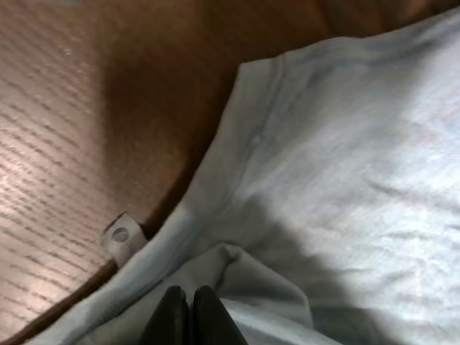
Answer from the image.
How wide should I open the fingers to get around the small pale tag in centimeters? 1.6 centimetres
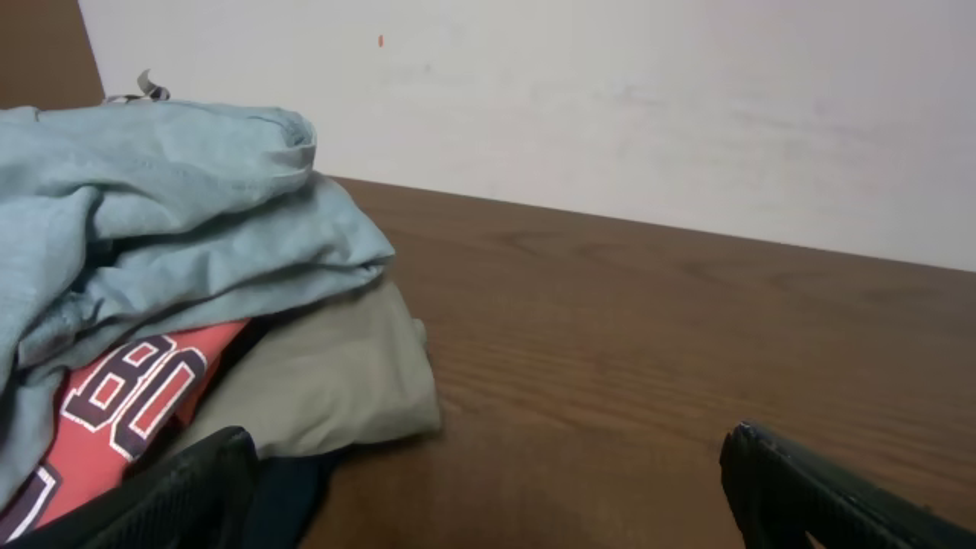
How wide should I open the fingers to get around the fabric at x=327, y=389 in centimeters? 6.7 centimetres
